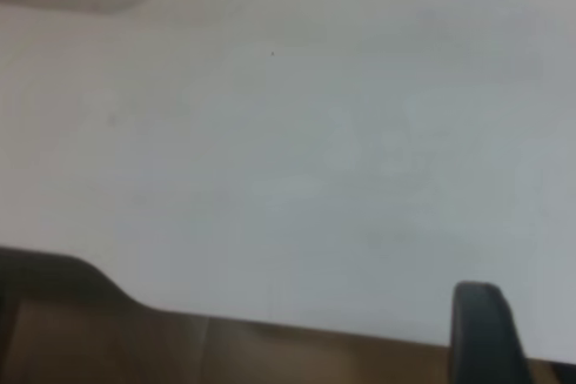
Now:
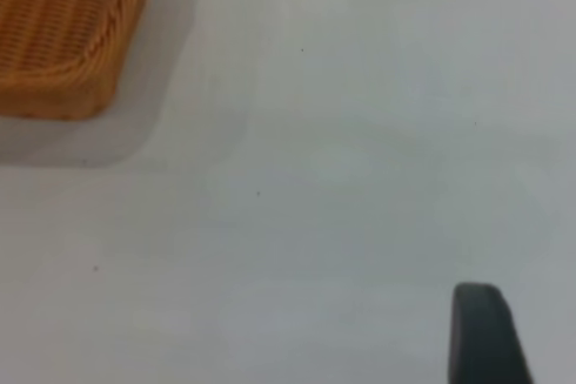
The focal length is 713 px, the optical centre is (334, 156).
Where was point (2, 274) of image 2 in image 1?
[22, 122]
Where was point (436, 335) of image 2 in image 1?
[440, 204]
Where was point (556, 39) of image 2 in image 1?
out of view
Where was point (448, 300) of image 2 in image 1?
[454, 171]
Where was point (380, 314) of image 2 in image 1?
[387, 182]
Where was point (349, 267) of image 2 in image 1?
[361, 134]
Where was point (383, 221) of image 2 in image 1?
[398, 89]
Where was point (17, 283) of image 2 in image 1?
[36, 132]
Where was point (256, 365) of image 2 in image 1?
[268, 224]
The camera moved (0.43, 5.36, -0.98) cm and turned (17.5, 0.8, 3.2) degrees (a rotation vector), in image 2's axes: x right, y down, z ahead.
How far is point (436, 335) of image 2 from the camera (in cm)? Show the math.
In image 1: (440, 204)
Lens distortion: small
Corrected for the turn = (440, 204) rotated by (-17.5, -0.8, -3.2) degrees = (446, 428)
Shift in y = 428 − 335 = 93 px
Pixels from centre = 428 − 156 = 272 px
Depth = (focal length × move down − pixels from centre × move ahead) ÷ shift = (713 × 5.36 − 272 × (-0.98)) ÷ 93 = (3821.68 − (-266.56)) ÷ 93 = 4088.24 ÷ 93 = 44.0 cm
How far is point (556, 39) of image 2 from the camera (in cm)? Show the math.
In image 1: out of view, so can't triangulate
Depth ≈ 55.0 cm
